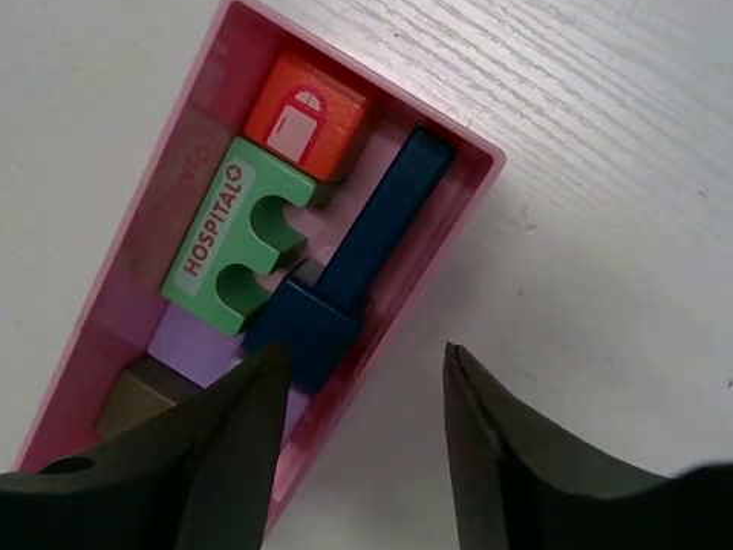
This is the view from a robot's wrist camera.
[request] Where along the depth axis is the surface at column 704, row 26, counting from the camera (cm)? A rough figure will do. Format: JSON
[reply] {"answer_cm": 19}
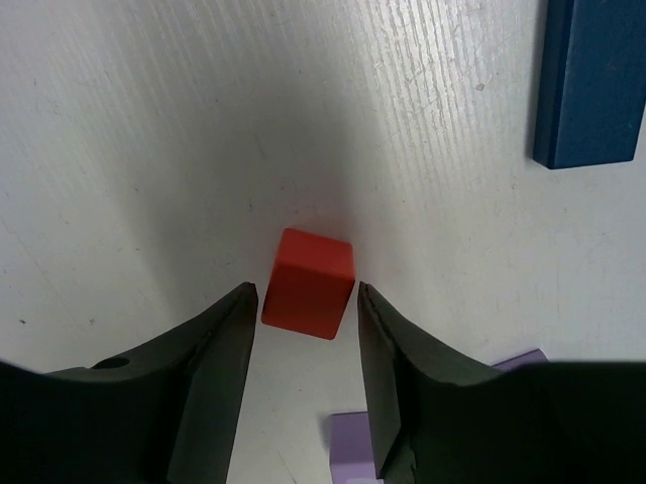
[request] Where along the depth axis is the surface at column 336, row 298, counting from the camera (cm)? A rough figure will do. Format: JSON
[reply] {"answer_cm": 14}
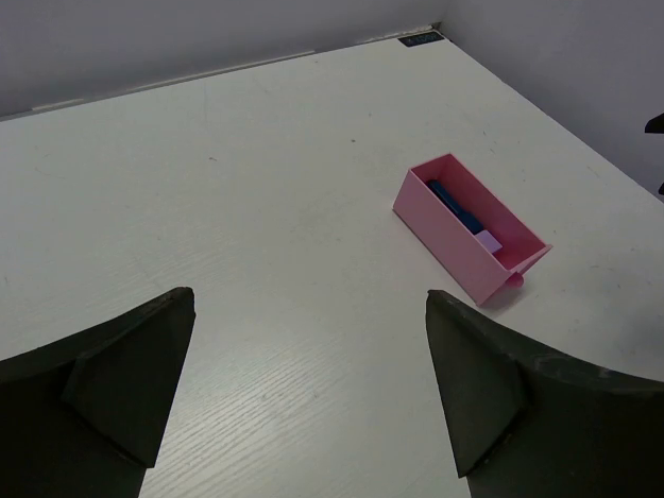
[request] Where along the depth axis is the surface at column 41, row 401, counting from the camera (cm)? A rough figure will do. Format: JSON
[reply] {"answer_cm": 7}
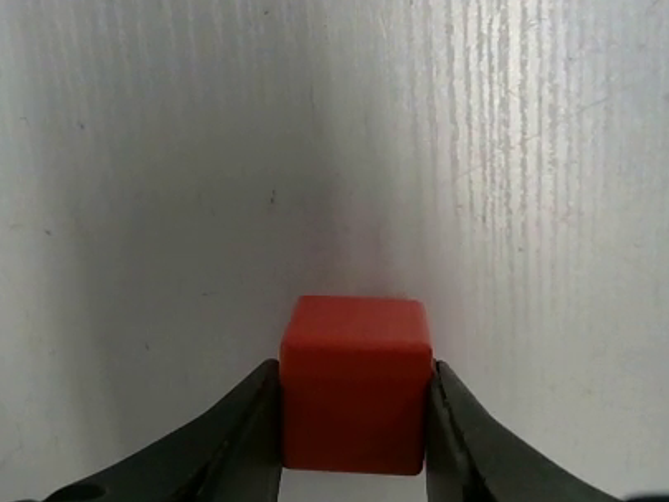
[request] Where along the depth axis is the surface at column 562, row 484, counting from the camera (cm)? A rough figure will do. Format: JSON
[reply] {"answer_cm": 8}
